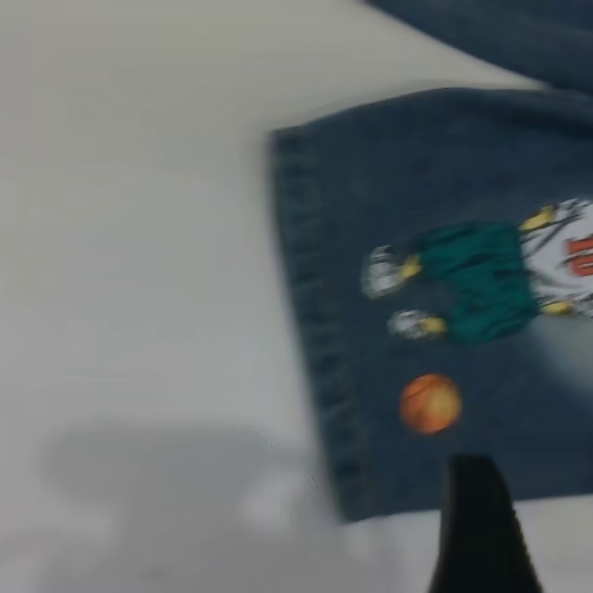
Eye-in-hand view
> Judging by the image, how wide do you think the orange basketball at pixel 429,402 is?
2.8 centimetres
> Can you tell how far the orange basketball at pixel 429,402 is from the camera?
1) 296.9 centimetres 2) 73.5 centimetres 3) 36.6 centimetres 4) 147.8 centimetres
3
